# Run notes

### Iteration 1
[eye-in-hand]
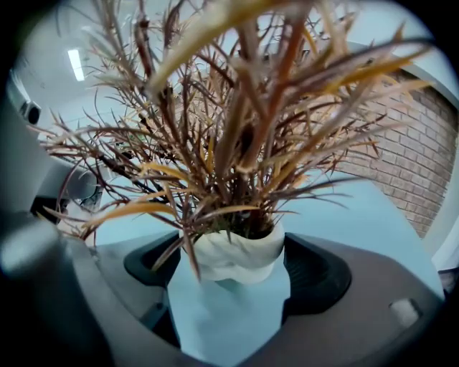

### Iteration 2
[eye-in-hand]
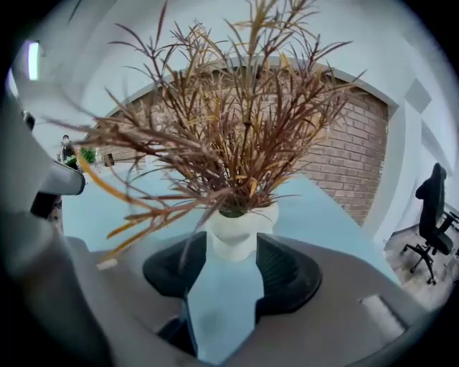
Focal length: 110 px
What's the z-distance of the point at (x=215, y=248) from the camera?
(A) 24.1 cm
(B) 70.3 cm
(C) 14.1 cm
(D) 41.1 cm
C
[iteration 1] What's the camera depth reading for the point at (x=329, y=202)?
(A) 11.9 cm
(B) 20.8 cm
B
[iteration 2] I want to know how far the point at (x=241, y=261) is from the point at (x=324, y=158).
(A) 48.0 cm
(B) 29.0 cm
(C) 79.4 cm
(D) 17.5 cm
C
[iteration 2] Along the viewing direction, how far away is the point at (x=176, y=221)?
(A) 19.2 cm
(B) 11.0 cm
A
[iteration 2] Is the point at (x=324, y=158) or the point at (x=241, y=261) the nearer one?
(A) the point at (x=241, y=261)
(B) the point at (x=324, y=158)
A
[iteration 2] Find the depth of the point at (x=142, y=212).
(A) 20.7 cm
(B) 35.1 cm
A
